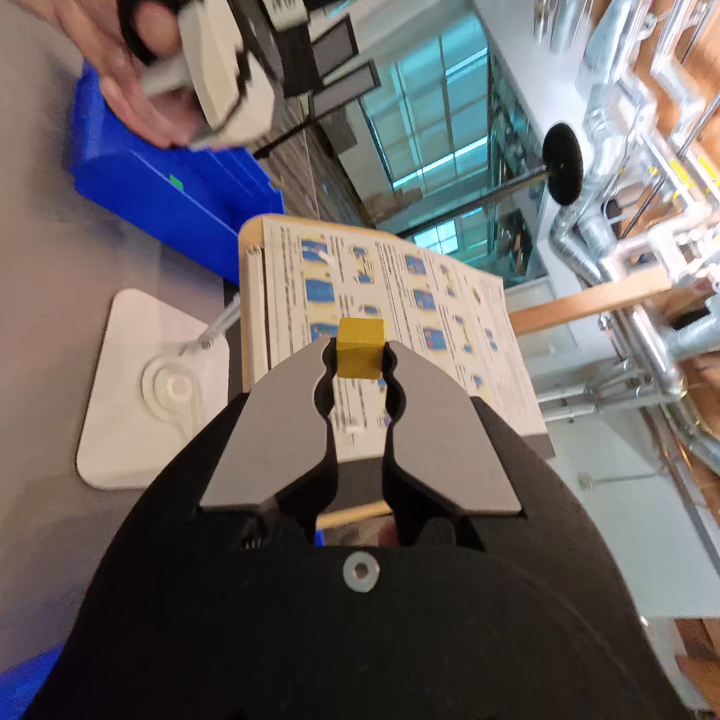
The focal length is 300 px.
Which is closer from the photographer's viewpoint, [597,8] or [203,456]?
[203,456]

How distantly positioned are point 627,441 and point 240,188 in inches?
186.60

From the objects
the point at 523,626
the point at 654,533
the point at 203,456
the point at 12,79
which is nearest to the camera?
the point at 523,626

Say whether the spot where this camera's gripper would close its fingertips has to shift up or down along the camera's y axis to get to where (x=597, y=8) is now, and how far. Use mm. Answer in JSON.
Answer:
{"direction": "up", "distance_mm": 3315}

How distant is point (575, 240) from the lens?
3.243m

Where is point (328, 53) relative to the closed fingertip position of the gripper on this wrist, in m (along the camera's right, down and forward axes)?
(-0.140, -1.357, 1.200)

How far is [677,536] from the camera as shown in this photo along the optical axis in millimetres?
3251

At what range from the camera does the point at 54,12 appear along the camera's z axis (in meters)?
0.202

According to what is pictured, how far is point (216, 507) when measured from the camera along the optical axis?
63 millimetres

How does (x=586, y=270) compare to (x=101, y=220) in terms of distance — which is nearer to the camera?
(x=101, y=220)

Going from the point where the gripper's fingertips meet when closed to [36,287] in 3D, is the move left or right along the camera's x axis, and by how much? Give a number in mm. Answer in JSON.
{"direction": "left", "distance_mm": 301}

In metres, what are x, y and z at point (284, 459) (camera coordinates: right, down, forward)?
(-0.018, 0.024, 0.073)

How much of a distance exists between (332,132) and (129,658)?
6102 mm

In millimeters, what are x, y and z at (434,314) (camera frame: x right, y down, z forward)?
(97, -59, 396)

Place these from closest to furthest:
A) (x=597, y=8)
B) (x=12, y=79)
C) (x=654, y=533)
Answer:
(x=12, y=79) < (x=597, y=8) < (x=654, y=533)

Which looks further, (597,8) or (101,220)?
(597,8)

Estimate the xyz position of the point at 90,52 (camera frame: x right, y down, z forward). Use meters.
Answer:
(-0.183, -0.208, 0.205)

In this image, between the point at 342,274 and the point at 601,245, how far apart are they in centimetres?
355.0

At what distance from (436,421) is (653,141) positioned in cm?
344.7

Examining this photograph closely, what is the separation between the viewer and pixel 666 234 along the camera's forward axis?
2.042 metres

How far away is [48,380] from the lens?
0.881 ft

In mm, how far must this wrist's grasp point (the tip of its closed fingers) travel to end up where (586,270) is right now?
3936

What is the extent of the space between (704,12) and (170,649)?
12.533ft

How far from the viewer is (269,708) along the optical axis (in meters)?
0.038

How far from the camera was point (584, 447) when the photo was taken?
374.3 cm

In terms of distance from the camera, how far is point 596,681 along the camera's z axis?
0.040 meters

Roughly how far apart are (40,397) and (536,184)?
4611mm
